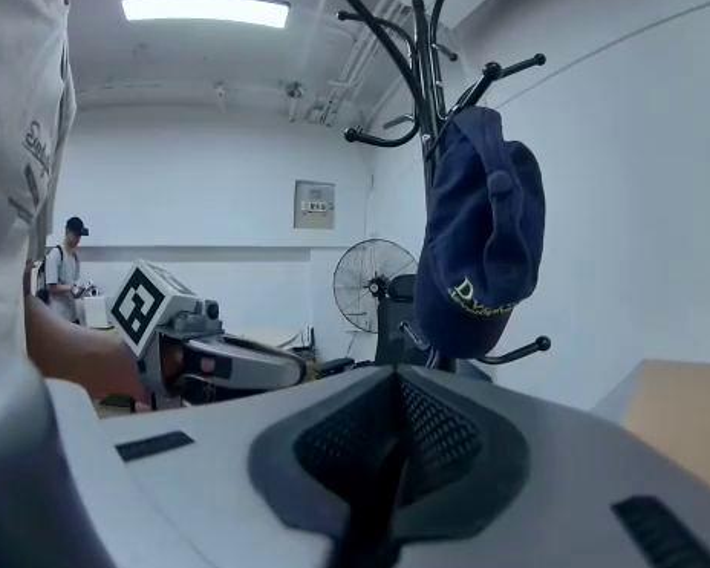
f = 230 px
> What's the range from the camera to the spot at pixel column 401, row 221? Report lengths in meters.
~2.136 meters
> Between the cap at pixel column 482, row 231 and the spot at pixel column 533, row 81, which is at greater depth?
the spot at pixel column 533, row 81
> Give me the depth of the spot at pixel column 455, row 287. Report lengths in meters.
~0.198 meters
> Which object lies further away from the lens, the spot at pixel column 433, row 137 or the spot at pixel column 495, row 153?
the spot at pixel column 433, row 137
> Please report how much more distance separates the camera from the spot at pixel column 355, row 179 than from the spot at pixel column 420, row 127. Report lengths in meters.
~2.460 meters
